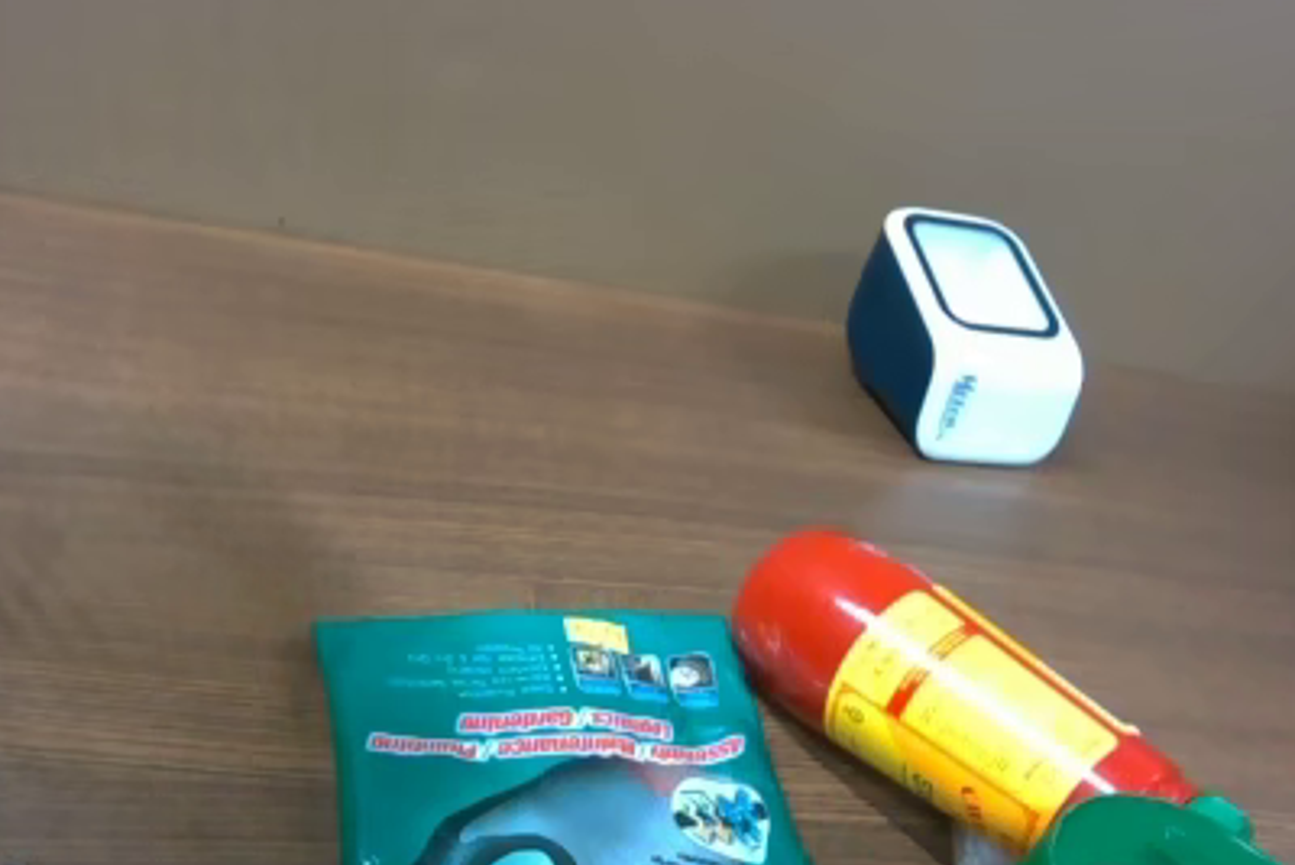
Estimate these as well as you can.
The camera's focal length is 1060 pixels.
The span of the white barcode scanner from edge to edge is 0.12 m.
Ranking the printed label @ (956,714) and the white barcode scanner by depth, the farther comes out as the white barcode scanner.
